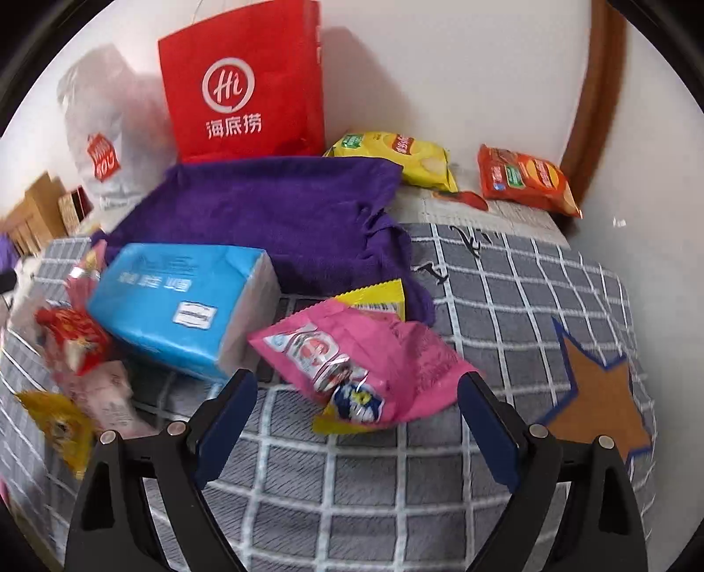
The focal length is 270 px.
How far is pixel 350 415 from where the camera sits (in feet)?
0.438

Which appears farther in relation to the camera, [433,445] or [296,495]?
[433,445]

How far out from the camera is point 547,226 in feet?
1.082

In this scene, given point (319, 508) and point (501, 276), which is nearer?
point (319, 508)

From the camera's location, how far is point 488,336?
0.649 ft

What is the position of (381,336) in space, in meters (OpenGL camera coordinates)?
(0.012, -0.018, -0.134)

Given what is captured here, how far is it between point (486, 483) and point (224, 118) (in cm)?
48.7

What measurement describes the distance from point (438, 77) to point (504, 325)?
1.291 ft

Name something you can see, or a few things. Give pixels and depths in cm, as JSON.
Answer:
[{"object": "yellow packet", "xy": [374, 299], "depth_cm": 17.0}]

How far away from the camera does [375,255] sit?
197 mm

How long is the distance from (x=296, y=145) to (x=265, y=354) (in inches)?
11.81

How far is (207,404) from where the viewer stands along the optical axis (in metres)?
0.077

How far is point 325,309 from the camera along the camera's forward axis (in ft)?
0.528

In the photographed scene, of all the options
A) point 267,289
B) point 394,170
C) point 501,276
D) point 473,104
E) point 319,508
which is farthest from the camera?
point 473,104

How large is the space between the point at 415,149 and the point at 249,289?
1.077 feet

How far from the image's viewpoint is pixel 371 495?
0.419ft

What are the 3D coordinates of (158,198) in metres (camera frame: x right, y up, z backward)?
(-0.288, 0.146, -0.293)

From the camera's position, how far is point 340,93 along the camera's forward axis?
13.82 inches
